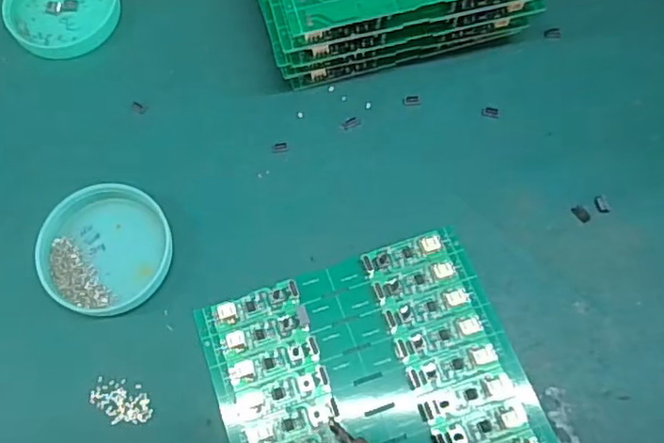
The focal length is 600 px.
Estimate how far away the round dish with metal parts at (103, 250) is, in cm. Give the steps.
Edges: (34, 250), (173, 250)
Physical size ≈ 6.9 cm
Size in pixels = 173 - 34 = 139 px
Depth = focal length * physical size / size in pixels = 600 * 6.9 / 139 = 29.8 cm
